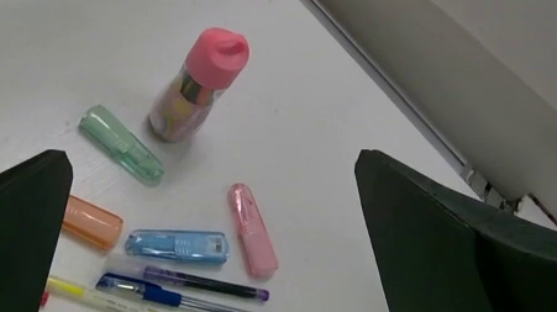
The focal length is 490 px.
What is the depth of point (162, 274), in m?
0.376
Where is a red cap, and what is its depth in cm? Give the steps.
Location: (217, 57)
Endpoints: (198, 81), (235, 34)
Span in the image = √((235 - 198)² + (81 - 34)²) = 60 px
Real span ≈ 4.6 cm
Distance = focal length × real span / span in the image = 490 × 4.6 / 60 = 37.6 cm
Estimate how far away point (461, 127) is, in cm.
68.3
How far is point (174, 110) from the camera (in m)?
0.410
